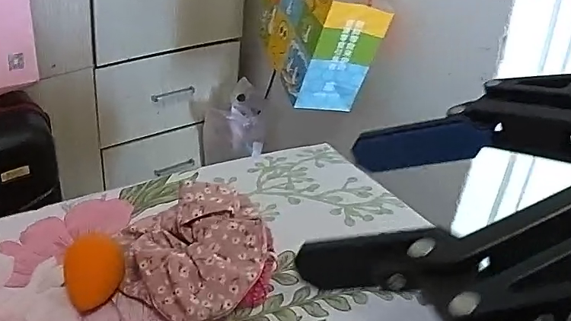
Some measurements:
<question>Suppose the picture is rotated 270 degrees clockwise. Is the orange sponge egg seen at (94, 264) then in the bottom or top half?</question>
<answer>bottom</answer>
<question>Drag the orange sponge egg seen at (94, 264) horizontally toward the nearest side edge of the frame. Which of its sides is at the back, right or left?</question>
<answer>right</answer>
